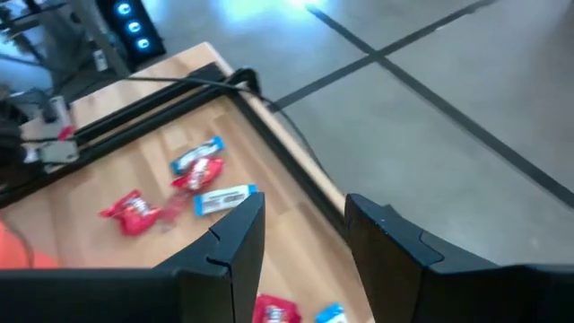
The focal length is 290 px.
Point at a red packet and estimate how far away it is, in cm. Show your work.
Position in the image: (132, 211)
Edges: (120, 225), (142, 200)
Size in the image = sqrt((142 - 120)^2 + (225 - 200)^2) = 33 px
True size ≈ 4.6 cm
Depth = focal length * true size / size in the image = 290 * 4.6 / 33 = 40.4 cm
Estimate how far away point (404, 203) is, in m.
1.30
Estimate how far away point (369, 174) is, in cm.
140.3
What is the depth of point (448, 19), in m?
2.05
